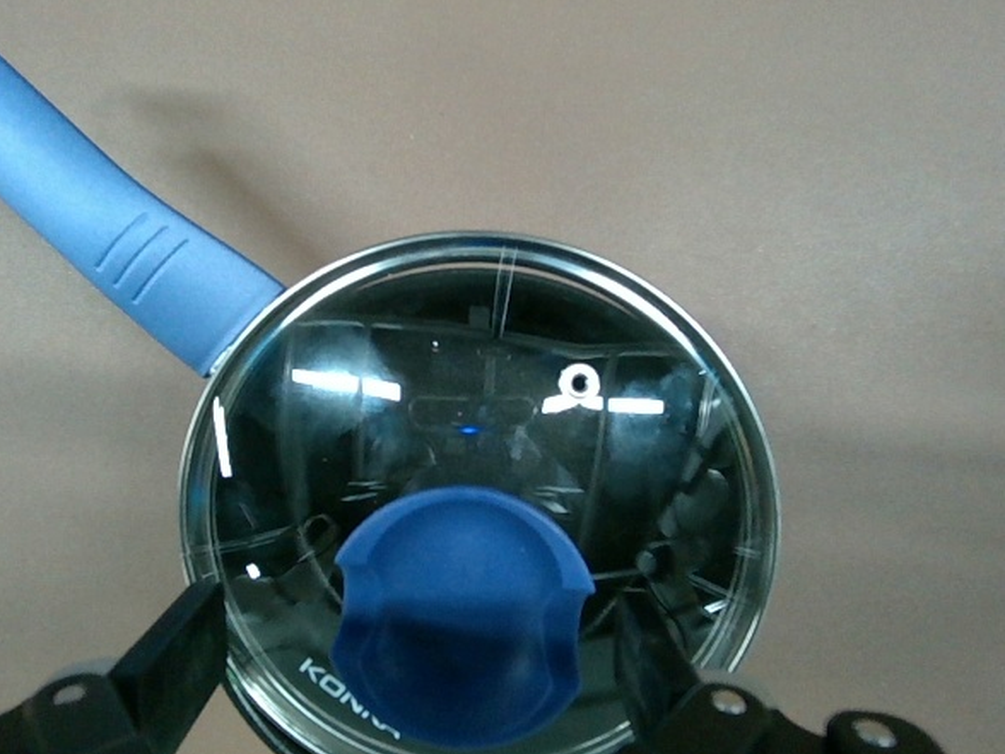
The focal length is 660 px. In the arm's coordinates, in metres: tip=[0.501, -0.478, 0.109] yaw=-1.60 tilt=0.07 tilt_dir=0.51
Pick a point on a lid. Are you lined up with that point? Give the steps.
Lid: pixel (510, 368)
Spot straight below the gripper: (421, 627)
Error right in the image: about 0.023 m
Error up in the image: about 0.064 m
Image right, in the arm's axes = (cos(yaw), sin(yaw)) = (cos(-1.60), sin(-1.60)) = (-0.029, -1.000)
Image up, in the arm's axes = (-sin(yaw), cos(yaw)) = (1.000, -0.029)
Move = error right * image right + error up * image up = 0.023 * (-0.029, -1.000) + 0.064 * (1.000, -0.029) = (0.063, -0.025) m
New position = tip + move = (0.501, -0.478) + (0.063, -0.025) = (0.564, -0.503) m
Length of the move = sqrt(0.063^2 + (-0.025)^2) = 0.068 m
Lined up (within 0.02 m)? 0.068 >= 0.02, so no
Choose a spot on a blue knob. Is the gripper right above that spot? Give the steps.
Blue knob: pixel (467, 587)
Spot straight below the gripper: (421, 627)
Error right in the image: about 0.012 m
Error up in the image: about 0.017 m
Image right, in the arm's axes = (cos(yaw), sin(yaw)) = (cos(-1.60), sin(-1.60)) = (-0.029, -1.000)
Image up, in the arm's axes = (-sin(yaw), cos(yaw)) = (1.000, -0.029)
Move = error right * image right + error up * image up = 0.012 * (-0.029, -1.000) + 0.017 * (1.000, -0.029) = (0.017, -0.012) m
New position = tip + move = (0.501, -0.478) + (0.017, -0.012) = (0.518, -0.490) m
Length of the move = sqrt(0.017^2 + (-0.012)^2) = 0.021 m
Lined up (within 0.02 m)? 0.021 >= 0.02, so no
